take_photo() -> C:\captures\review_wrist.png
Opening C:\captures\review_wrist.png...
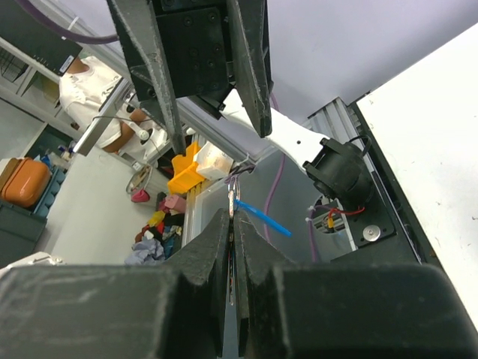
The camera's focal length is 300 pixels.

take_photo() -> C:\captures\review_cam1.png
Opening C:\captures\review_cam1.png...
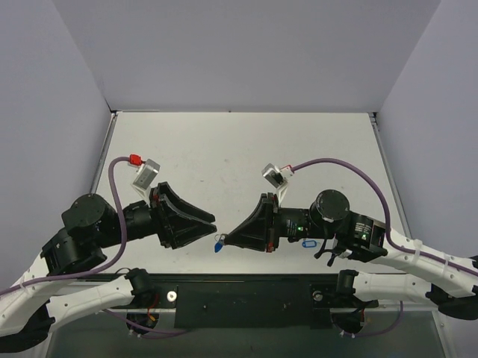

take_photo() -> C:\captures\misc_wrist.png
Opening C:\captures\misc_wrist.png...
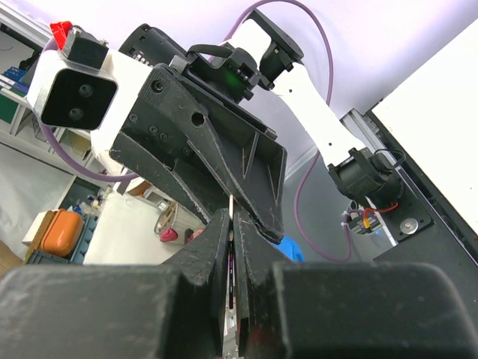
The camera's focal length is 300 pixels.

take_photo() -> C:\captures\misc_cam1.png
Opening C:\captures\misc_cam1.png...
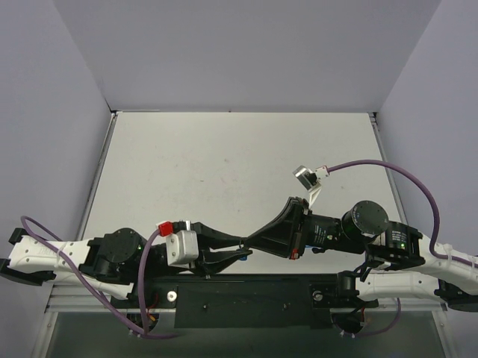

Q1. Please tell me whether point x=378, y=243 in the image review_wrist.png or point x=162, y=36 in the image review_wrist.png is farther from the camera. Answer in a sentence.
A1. Point x=378, y=243 in the image review_wrist.png is farther.

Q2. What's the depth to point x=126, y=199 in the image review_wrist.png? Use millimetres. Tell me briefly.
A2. Maybe 2609 mm.

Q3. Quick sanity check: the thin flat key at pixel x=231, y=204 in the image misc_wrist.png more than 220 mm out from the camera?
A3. no

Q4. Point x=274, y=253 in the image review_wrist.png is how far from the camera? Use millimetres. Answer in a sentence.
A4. It's about 90 mm away.

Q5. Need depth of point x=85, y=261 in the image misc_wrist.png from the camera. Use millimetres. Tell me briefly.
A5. Approximately 2126 mm.

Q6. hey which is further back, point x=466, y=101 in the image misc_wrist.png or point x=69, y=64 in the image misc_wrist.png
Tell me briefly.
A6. Point x=466, y=101 in the image misc_wrist.png, by depth.

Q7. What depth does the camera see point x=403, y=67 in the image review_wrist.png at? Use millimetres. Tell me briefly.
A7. Around 684 mm.

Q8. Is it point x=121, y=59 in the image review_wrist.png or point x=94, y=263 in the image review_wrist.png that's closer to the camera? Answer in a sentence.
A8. The closer one is point x=121, y=59 in the image review_wrist.png.

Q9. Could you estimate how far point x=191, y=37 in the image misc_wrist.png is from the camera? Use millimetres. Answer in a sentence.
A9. It's about 640 mm away.

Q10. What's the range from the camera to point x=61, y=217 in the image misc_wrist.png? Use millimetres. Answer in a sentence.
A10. The depth is 2122 mm.

